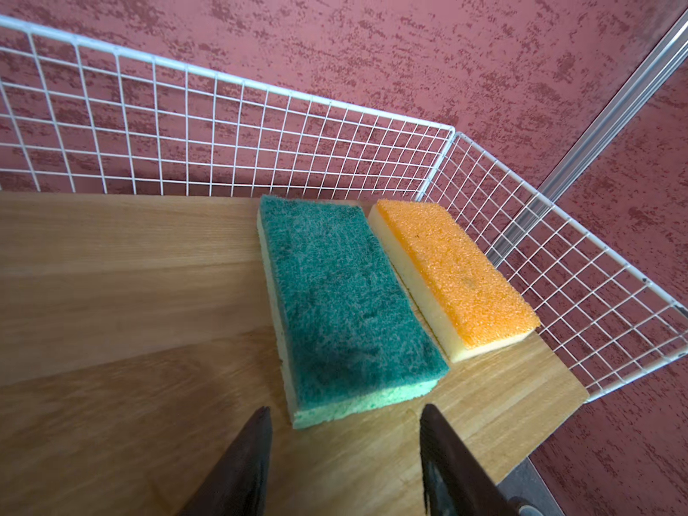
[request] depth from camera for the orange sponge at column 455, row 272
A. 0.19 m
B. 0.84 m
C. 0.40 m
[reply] A.
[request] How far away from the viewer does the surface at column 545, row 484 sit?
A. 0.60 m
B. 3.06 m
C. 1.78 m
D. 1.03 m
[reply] A.
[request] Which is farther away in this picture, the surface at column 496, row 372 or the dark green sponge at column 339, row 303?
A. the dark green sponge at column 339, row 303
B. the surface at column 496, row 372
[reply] B.
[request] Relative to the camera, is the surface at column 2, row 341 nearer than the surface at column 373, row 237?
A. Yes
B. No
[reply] A.
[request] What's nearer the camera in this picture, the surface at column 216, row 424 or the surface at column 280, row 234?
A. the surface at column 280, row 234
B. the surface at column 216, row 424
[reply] B.
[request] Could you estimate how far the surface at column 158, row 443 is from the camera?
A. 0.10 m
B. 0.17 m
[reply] A.
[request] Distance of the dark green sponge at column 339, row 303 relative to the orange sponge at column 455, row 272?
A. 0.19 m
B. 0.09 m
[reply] B.
